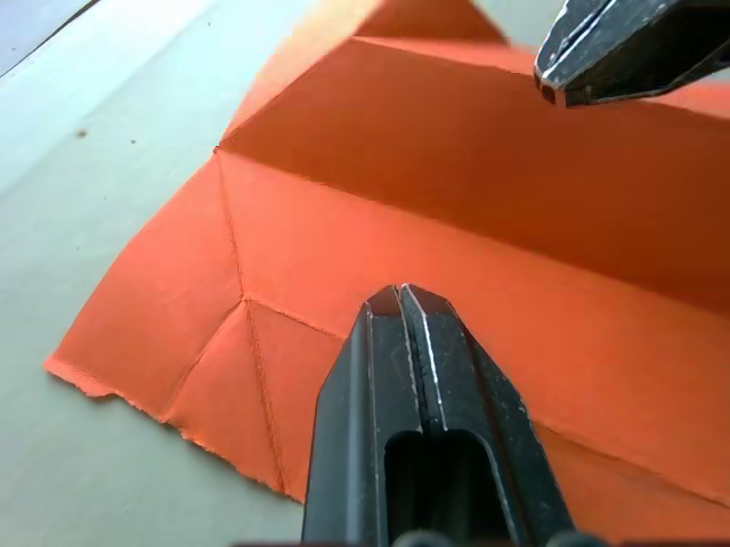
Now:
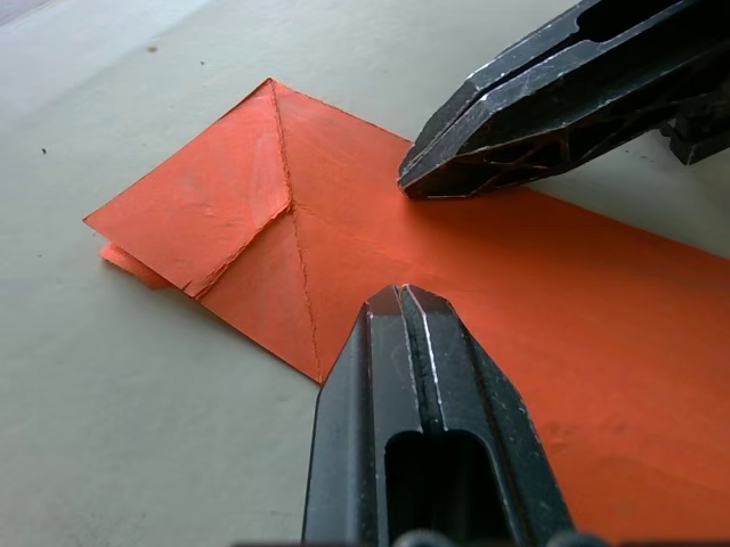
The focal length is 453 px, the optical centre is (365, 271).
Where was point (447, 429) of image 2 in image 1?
on the gripper
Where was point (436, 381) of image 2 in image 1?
on the gripper
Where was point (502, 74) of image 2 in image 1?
moved
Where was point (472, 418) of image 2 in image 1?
on the gripper
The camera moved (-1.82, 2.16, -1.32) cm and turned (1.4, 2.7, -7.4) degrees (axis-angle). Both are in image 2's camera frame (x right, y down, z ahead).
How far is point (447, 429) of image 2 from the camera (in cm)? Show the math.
In image 1: it moves with the camera, so can't triangulate
Estimated depth ≈ 5.8 cm
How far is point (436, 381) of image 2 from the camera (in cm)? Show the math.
In image 1: it moves with the camera, so can't triangulate
Estimated depth ≈ 6.4 cm
